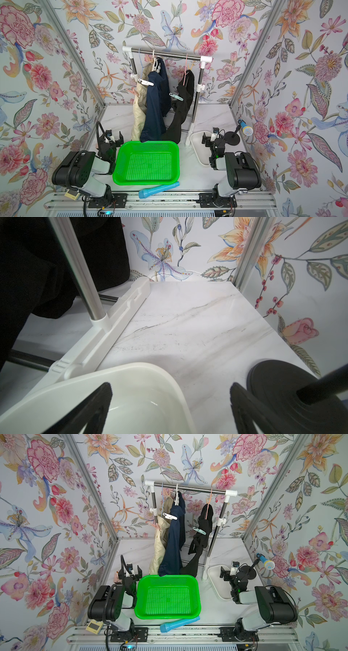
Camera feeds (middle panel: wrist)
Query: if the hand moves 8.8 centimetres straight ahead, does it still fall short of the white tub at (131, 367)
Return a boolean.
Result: False
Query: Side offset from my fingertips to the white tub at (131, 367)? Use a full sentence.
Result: The off-center distance of the white tub at (131, 367) from the gripper centerline is 4.3 centimetres left.
